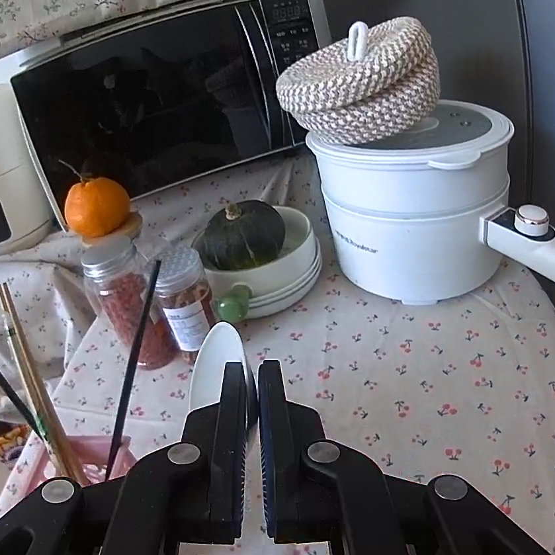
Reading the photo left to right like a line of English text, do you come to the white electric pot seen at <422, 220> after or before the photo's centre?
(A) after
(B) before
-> (A)
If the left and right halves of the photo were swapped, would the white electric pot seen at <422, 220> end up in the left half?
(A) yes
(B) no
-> (A)
